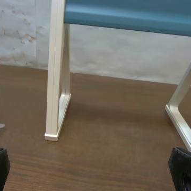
What's the remaining forward stroke to the stand near (53,90) in cm? Format: JSON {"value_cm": 20.3}
Looking down from my wrist, is the stand near (53,90) off to my left? Format: JSON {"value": true}
